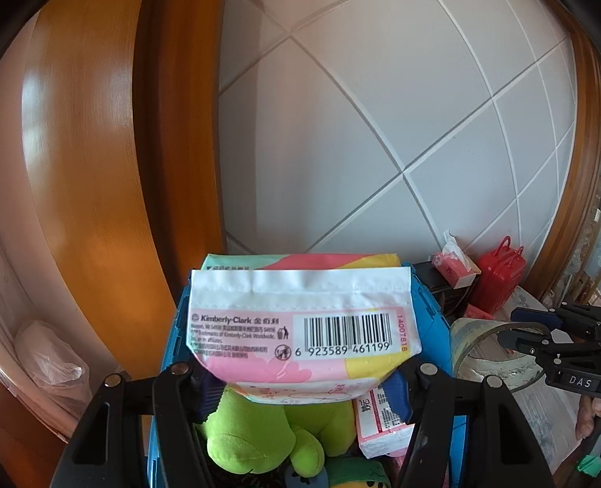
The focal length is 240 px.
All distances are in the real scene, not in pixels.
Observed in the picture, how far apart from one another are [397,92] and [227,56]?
375 millimetres

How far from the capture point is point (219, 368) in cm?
7.2

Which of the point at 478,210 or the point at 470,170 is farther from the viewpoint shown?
the point at 478,210

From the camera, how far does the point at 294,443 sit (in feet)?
0.630

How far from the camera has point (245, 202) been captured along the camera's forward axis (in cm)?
53.3

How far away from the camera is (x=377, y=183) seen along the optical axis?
56.1cm

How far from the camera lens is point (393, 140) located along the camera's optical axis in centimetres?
50.8

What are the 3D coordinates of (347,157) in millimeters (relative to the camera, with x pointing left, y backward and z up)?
(-107, -518, 197)

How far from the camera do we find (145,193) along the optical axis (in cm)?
33.9

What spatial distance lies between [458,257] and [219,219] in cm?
63.8

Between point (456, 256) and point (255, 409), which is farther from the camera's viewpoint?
point (456, 256)

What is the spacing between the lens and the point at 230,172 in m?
0.490

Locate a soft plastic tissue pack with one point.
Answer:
(303, 327)

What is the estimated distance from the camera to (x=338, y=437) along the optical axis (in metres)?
0.217

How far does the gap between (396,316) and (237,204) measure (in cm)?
50.0

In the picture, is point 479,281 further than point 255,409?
Yes

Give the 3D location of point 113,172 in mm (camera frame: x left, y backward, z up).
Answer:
(305, -297, 122)

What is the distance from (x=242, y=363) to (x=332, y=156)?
0.507 meters
